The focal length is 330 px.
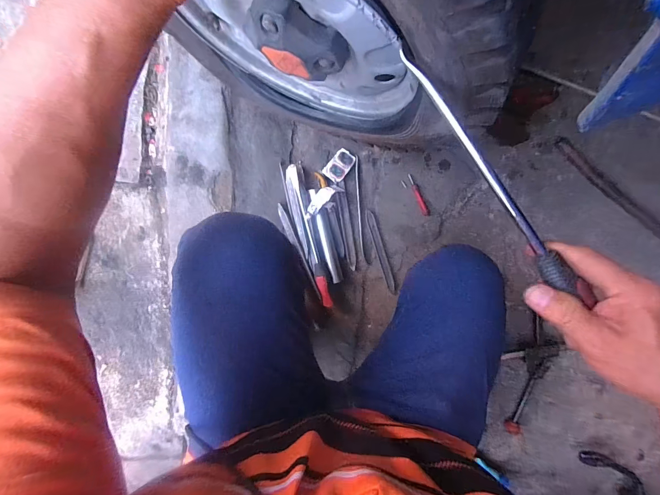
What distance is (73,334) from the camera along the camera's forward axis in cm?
20.7

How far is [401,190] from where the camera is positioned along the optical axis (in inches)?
26.95

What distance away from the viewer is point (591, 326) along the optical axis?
0.231 meters

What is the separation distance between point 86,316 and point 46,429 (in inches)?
25.19

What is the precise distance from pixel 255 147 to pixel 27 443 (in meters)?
0.568

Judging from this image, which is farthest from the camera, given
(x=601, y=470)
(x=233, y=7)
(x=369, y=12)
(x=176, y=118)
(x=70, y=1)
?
(x=601, y=470)

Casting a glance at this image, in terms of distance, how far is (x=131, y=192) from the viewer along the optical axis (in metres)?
0.641

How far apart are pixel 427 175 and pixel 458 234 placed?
145 mm

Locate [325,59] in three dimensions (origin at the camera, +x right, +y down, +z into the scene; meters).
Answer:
(-0.005, -0.214, 0.374)

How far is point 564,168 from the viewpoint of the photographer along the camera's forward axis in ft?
2.229

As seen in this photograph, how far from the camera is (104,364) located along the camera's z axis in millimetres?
705

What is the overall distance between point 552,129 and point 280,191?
560 mm

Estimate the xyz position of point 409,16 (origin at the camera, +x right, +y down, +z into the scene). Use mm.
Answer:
(59, -172, 244)

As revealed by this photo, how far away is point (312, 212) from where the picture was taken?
650 mm

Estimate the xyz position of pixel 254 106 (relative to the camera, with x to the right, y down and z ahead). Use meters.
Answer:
(-0.146, -0.273, 0.638)

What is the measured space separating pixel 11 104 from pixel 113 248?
0.556 m

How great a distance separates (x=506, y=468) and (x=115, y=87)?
3.375 feet

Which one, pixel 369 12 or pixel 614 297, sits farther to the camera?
pixel 369 12

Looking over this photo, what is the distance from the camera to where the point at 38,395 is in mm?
171

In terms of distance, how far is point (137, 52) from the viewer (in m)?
0.194

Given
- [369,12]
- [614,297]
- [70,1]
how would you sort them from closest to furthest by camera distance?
[70,1] → [614,297] → [369,12]

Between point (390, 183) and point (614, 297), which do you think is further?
point (390, 183)

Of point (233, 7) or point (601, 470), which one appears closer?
point (233, 7)
